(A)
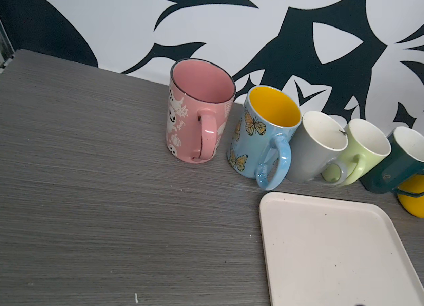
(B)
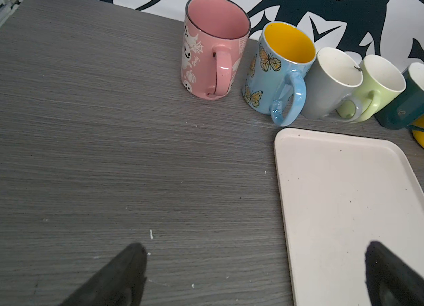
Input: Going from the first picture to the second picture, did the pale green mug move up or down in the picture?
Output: Up
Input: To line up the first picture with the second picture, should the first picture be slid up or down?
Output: Up
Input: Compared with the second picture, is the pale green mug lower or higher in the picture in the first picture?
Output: Lower
